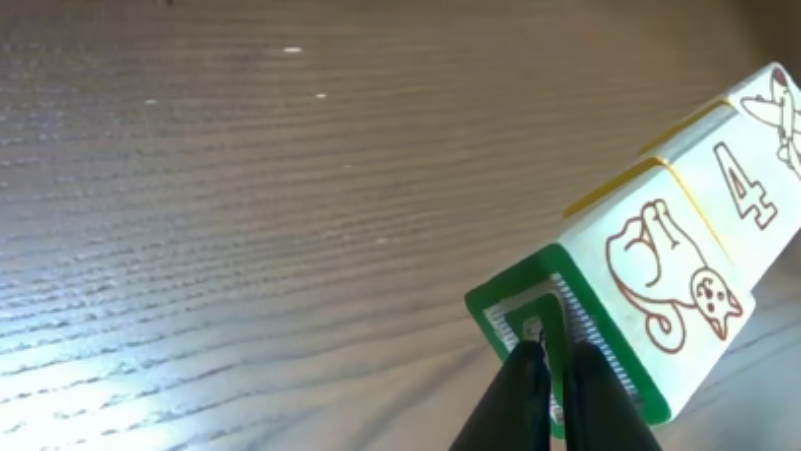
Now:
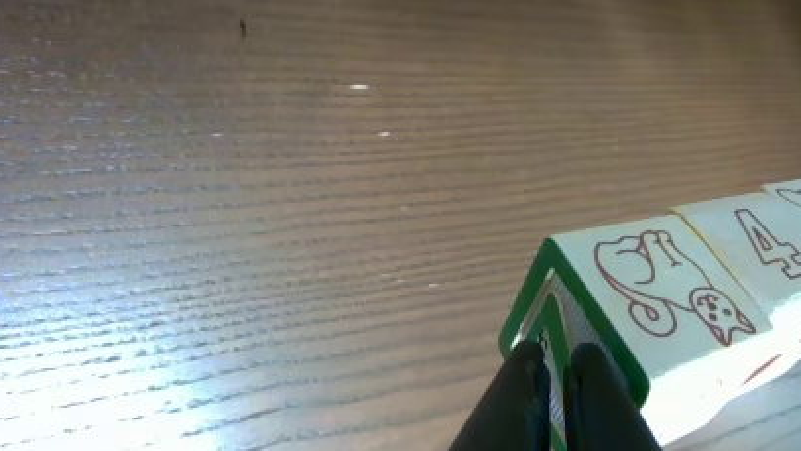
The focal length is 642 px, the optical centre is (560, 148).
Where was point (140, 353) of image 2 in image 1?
[90, 317]
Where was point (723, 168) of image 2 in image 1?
[661, 119]
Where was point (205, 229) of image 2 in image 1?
[147, 194]
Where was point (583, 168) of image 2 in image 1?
[522, 123]
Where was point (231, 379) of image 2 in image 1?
[184, 338]
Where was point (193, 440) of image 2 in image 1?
[151, 398]
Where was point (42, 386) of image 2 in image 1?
out of view
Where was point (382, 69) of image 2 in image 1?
[315, 33]
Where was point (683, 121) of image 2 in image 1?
[619, 74]
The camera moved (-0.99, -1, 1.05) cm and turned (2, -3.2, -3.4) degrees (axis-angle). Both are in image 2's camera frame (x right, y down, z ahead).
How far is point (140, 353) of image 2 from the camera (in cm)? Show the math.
In image 1: (90, 317)
Lens distortion: small
With the camera's turn undone = (90, 317) rotated by (-2, 3.2, 3.4) degrees = (130, 308)
Disparity in y = 308 - 353 = -45 px
Pixels from centre = 308 - 148 = 160 px
Depth = (focal length · move down - pixels from centre · move ahead) / disparity = (642 · (-1) - 160 · 1.05) / (-45) = (-642 - 168) / (-45) = -810 / (-45) = 18.0 cm
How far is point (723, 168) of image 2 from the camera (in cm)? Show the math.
In image 1: (661, 119)
Lens distortion: small
With the camera's turn undone = (661, 119) rotated by (-2, 3.2, 3.4) degrees = (699, 148)
Disparity in x = 699 - 723 = -24 px
Pixels from centre = 699 - 560 = 139 px
Depth = (focal length · move right - pixels from centre · move ahead) / disparity = (642 · (-0.99) - 139 · 1.05) / (-24) = (-635.58 - 145.95) / (-24) = -781.53 / (-24) = 32.6 cm
